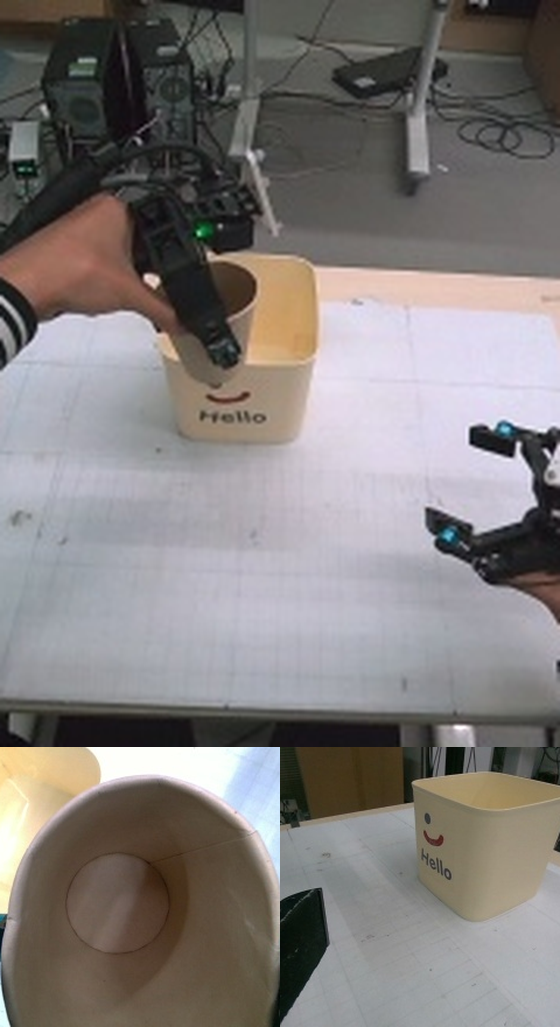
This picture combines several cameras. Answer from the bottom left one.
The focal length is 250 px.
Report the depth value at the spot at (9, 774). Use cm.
31.0 cm or so.

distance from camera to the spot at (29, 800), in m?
The depth is 0.315 m.

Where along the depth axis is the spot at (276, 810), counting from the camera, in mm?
355 mm, roughly.

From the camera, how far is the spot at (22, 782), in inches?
Its depth is about 12.4 in.

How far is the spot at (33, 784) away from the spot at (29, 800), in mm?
It's about 20 mm.

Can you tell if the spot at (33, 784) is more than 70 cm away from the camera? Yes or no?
No.

